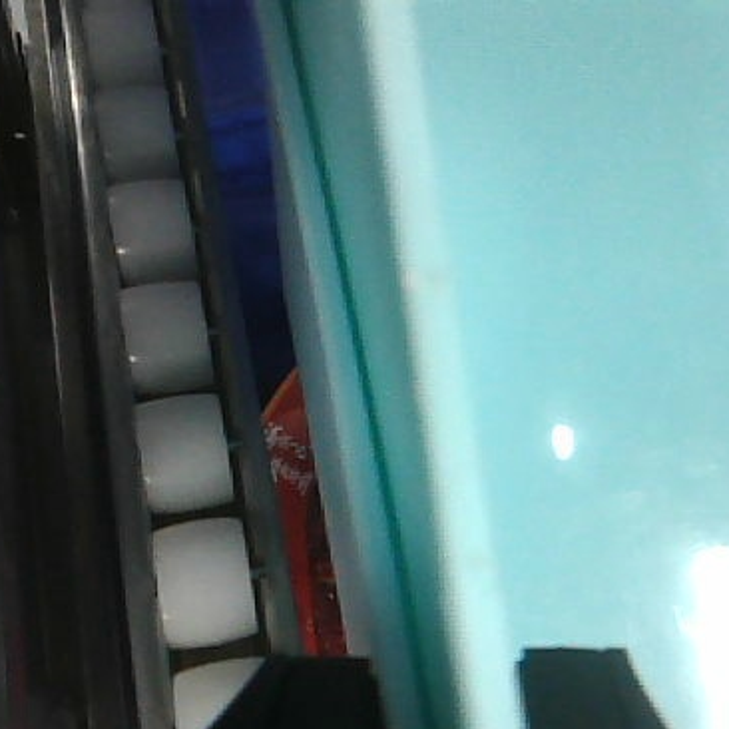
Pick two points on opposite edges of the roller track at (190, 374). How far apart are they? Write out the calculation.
Physical size ≈ 4.0 cm
Opposite edges: (98, 390), (247, 365)
Size in the image = √((247 - 98)² + (390 - 365)²) = 151 px
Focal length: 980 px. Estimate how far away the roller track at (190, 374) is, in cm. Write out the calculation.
Depth = focal length × physical size / size in the image = 980 × 4.0 / 151 = 26.0 cm
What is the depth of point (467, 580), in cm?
9.4
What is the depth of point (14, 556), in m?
0.269
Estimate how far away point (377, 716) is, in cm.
9.6
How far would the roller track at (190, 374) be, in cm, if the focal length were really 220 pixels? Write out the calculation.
Depth = focal length × physical size / size in the image = 220 × 4.0 / 151 = 5.8 cm
